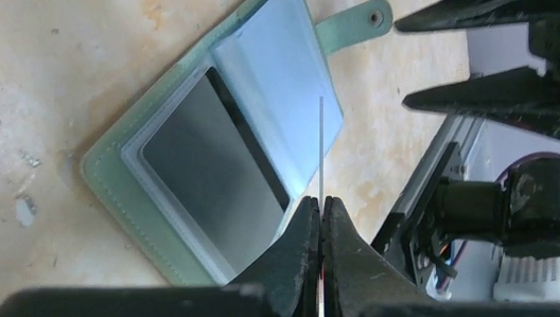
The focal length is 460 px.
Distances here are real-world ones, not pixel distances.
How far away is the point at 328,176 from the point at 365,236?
3.03 inches

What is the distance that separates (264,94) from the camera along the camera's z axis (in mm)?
220

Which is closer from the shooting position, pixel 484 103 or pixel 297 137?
pixel 484 103

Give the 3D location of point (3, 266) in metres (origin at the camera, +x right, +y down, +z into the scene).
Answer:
(-0.078, 0.031, 0.137)

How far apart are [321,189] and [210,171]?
0.109m

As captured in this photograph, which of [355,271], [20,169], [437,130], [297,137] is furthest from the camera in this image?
[437,130]

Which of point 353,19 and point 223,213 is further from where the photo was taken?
point 353,19

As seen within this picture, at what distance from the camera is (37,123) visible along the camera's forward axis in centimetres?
14.3

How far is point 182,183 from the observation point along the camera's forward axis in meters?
0.179

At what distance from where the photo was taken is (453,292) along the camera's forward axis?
21.64 inches

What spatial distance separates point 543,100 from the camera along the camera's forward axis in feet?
0.674

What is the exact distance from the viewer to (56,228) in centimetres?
14.9

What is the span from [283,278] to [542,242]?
1.242 ft

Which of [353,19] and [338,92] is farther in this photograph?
[338,92]

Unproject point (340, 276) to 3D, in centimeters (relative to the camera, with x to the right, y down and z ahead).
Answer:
(1.1, 2.1, 8.1)

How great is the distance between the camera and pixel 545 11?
0.590 feet

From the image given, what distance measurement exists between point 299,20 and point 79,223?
148 millimetres

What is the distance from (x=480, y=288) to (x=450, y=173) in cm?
29.0

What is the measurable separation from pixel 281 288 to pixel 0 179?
3.91 inches

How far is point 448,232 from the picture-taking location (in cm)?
45.1

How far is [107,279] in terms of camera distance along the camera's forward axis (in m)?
0.164

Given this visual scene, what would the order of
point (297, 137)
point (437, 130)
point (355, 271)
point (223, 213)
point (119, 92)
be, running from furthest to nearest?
point (437, 130), point (297, 137), point (223, 213), point (119, 92), point (355, 271)

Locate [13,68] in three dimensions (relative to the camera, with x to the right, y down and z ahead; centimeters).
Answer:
(-7.6, -2.6, 13.7)
